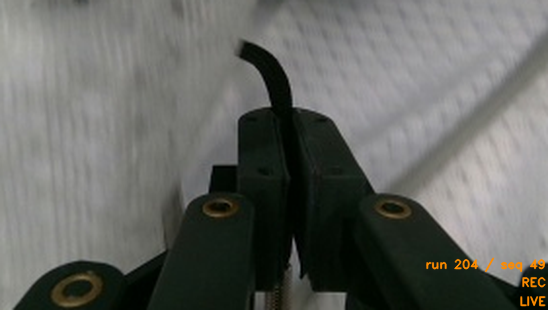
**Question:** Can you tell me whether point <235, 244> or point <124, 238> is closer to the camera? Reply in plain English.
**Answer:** Point <235, 244> is closer.

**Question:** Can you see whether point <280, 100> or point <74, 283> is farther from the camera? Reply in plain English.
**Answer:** Probably point <280, 100>.

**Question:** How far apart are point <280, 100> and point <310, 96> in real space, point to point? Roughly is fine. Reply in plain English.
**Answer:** Best guess: 30 mm.

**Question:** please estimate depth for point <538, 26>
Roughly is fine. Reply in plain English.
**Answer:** Approximately 134 mm.

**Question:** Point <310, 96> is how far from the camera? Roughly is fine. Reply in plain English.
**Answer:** Point <310, 96> sits about 135 mm away.

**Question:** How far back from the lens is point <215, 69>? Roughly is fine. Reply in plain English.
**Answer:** About 124 mm from the camera.

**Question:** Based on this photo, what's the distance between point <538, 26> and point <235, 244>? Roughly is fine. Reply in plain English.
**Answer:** Somewhere around 125 mm.

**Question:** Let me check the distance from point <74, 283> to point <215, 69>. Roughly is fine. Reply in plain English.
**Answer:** approx 78 mm

